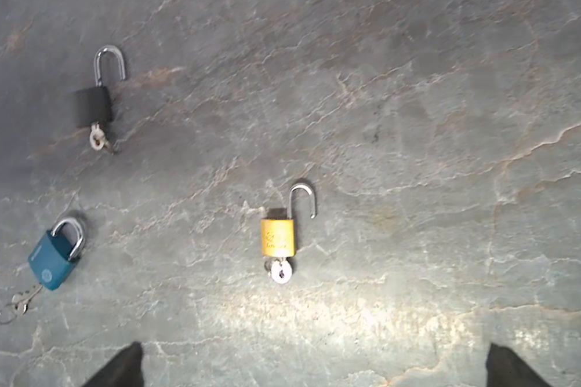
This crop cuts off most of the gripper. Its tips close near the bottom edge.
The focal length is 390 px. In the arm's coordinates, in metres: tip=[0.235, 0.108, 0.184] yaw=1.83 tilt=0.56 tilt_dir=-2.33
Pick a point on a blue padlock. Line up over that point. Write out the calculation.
Blue padlock: pixel (54, 257)
Going straight down, the gripper lands at: (392, 226)
Gap right in the picture ≈ -0.284 m
Gap up in the picture ≈ -0.037 m
Picture right, in the arm's axes = (cos(yaw), sin(yaw)) = (cos(1.83), sin(1.83)) = (-0.256, 0.967)
Picture up, in the arm's axes = (-sin(yaw), cos(yaw)) = (-0.967, -0.256)
Move = gap right × picture right + gap up × picture up = -0.284 × (-0.256, 0.967) + (-0.037) × (-0.967, -0.256) = (0.108, -0.265) m
New position = tip + move = (0.235, 0.108) + (0.108, -0.265) = (0.343, -0.157) m
Length of the move = √(0.108² + (-0.265)²) = 0.286 m
Lined up already (within 0.02 m)? 0.286 ≥ 0.02, so no
